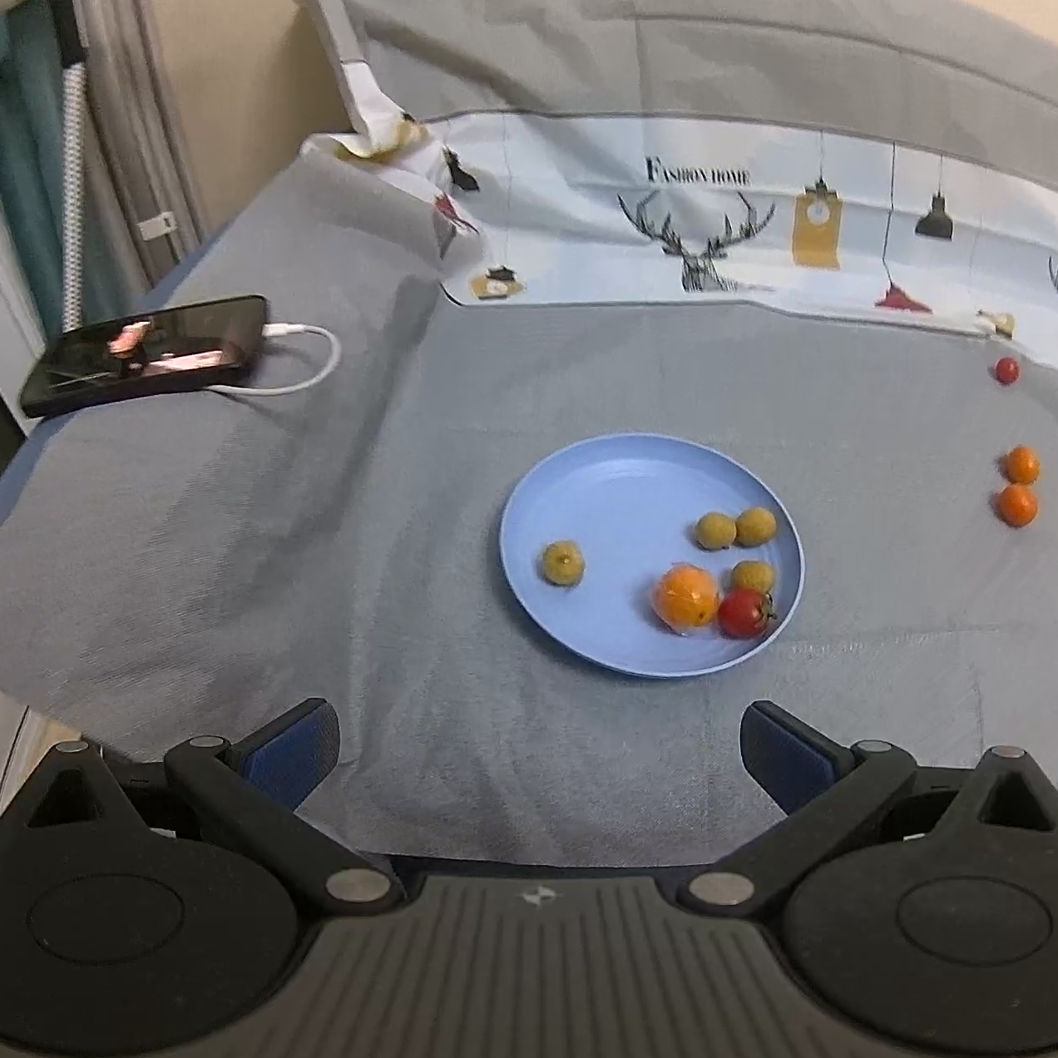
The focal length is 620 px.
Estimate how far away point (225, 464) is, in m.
0.28
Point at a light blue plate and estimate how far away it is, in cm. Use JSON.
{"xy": [628, 497], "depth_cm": 42.8}
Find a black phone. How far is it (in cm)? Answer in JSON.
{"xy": [194, 347], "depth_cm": 28.9}
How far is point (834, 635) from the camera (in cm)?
36.4
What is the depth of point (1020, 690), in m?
0.33
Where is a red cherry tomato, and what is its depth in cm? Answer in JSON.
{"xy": [749, 610], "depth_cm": 34.8}
